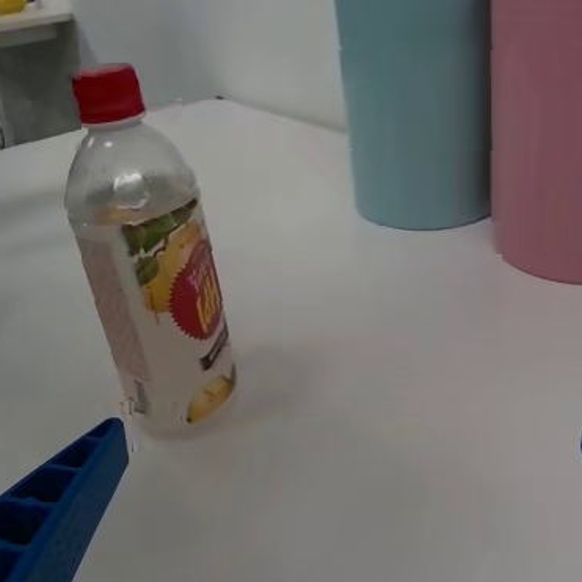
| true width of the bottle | 6.4cm |
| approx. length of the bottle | 20.2cm |
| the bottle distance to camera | 30.0cm |
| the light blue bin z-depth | 52.2cm |
